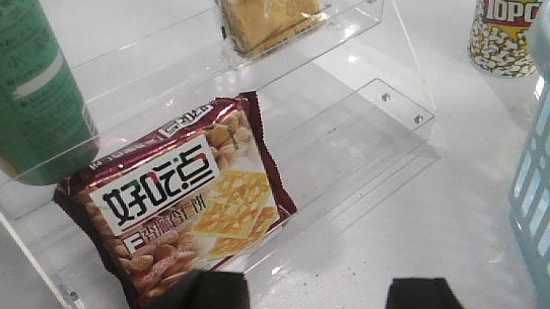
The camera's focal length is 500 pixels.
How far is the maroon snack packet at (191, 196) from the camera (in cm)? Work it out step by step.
True size: about 13.4 cm
Opposite edges: (96, 247), (269, 155)
Apparent size = sqrt((269 - 96)^2 + (247 - 155)^2) = 196 px
Distance = focal length * true size / apparent size = 500 * 13.4 / 196 = 34.2 cm
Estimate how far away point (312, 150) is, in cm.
49.1
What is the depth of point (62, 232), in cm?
42.7
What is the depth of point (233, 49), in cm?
38.8
